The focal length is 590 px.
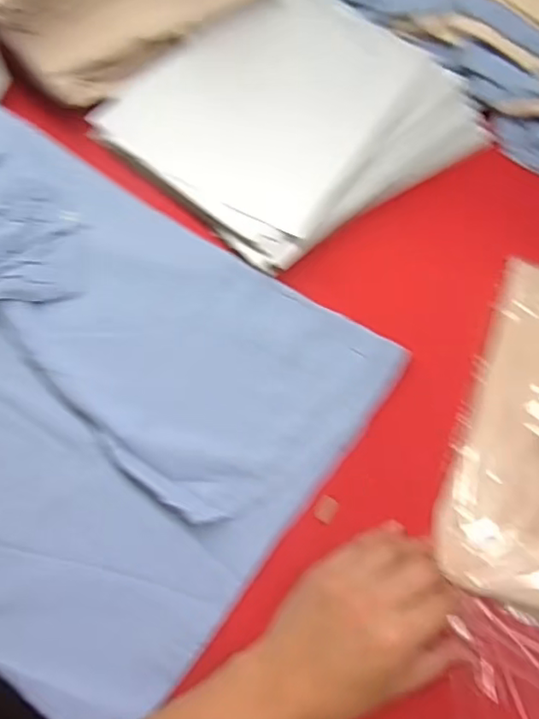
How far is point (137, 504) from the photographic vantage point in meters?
0.434

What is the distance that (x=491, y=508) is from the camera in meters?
0.440

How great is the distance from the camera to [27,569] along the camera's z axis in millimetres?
415

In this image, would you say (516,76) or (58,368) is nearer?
(58,368)

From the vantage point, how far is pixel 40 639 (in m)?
0.401

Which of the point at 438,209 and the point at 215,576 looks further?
the point at 438,209

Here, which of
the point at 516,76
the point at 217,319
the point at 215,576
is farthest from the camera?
the point at 516,76

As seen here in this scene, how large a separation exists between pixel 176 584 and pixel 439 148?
425 millimetres

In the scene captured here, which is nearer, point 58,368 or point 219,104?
point 58,368

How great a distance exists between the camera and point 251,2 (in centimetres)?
56.8

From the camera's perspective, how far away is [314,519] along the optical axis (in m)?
0.439

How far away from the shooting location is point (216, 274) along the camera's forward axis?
48.7 cm

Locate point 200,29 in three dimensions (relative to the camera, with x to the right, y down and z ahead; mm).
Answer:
(-69, -330, 555)

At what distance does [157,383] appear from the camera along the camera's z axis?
1.505 feet

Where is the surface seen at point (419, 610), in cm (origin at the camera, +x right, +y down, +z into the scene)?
(8.5, 14.4, 37.5)

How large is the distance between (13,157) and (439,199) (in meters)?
0.390

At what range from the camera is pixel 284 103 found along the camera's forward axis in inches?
21.51

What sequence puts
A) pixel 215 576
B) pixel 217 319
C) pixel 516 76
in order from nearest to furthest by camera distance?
pixel 215 576
pixel 217 319
pixel 516 76

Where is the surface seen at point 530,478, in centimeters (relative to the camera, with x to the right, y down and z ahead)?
(17.7, 7.9, 44.1)

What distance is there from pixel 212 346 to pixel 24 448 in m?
0.162

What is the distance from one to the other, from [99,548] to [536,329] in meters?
0.366

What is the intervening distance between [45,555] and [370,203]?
376mm

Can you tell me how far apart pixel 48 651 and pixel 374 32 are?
589 mm
